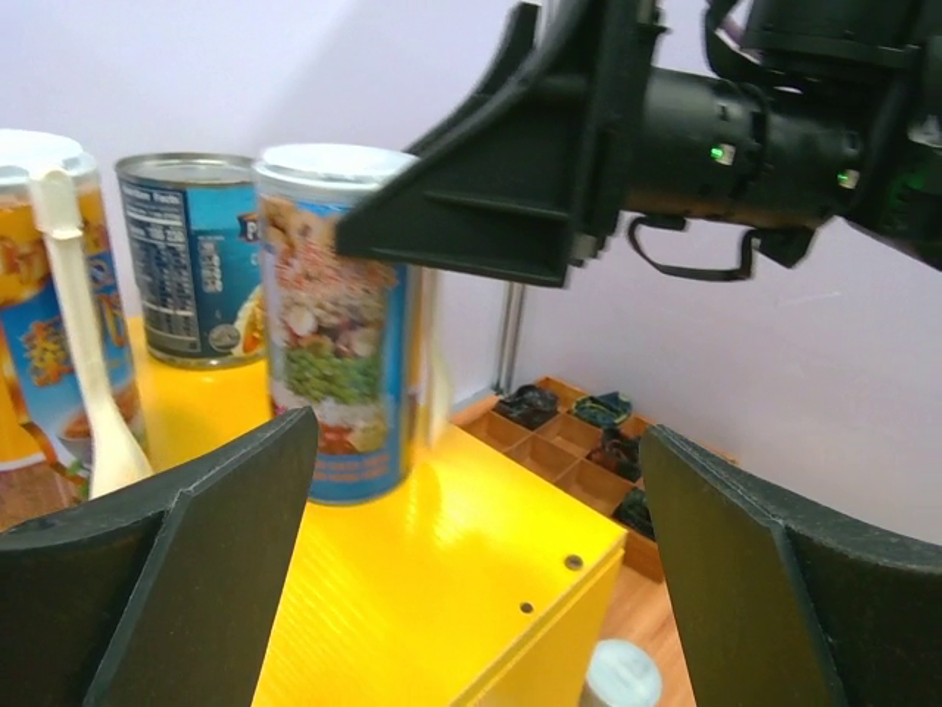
Should someone behind the camera, looking the same way, grab the white spoon at pixel (119, 464) with their right or left hand to avoid reaching across their body?
(a) left
(b) right
(a) left
On a round trip from its current spot to the white spoon at pixel (119, 464) and back, does the gripper's return leg head left in the camera view?
(a) no
(b) yes
(a) no
